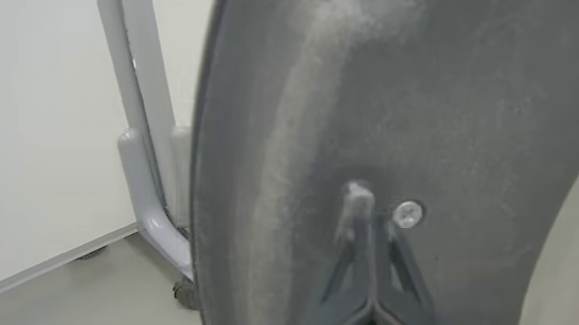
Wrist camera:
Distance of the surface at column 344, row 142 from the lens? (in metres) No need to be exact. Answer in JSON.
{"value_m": 0.11}
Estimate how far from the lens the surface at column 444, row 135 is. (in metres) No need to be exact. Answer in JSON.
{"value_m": 0.11}
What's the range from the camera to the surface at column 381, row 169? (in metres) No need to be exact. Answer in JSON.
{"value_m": 0.11}
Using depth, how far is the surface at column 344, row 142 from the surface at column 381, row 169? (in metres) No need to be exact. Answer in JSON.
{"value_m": 0.01}
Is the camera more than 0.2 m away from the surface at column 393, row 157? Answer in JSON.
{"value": false}
